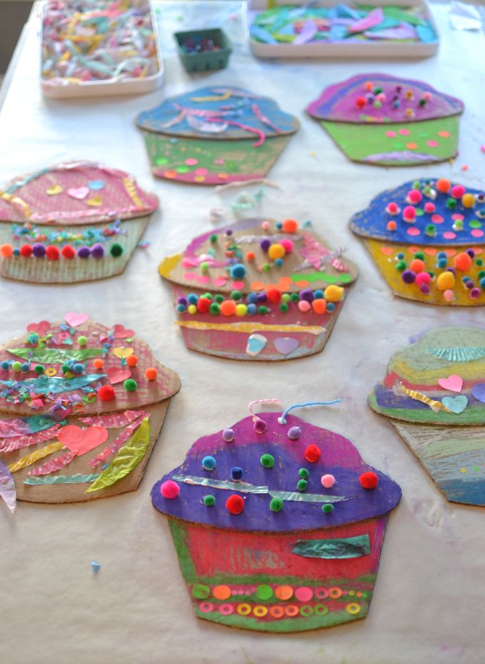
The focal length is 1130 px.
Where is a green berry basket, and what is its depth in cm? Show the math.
Pixel: (204, 55)
Endpoints: (177, 48), (230, 52)
Apparent size = sqrt((230 - 177)^2 + (52 - 48)^2) = 53 px
Actual size ≈ 8.0 cm
Depth = focal length * actual size / apparent size = 1130 * 8.0 / 53 = 170.6 cm
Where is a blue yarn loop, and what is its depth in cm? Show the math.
Pixel: (304, 405)
Endpoints: (278, 418), (340, 399)
Apparent size = sqrt((340 - 278)^2 + (418 - 399)^2) = 65 px
Actual size ≈ 6.6 cm
Depth = focal length * actual size / apparent size = 1130 * 6.6 / 65 = 114.7 cm
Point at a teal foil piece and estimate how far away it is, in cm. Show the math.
Pixel: (221, 484)
Endpoints: (172, 477), (272, 494)
Apparent size = sqrt((272 - 172)^2 + (494 - 477)^2) = 101 px
Actual size ≈ 9.8 cm
Depth = focal length * actual size / apparent size = 1130 * 9.8 / 101 = 109.6 cm
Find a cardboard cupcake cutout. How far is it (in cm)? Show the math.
Pixel: (277, 524)
Endpoints: (162, 479), (378, 565)
Apparent size = sqrt((378 - 162)^2 + (565 - 479)^2) = 232 px
Actual size ≈ 22.0 cm
Depth = focal length * actual size / apparent size = 1130 * 22.0 / 232 = 107.2 cm
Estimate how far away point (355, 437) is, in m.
1.14
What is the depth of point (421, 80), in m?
1.66
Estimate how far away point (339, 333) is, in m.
1.25
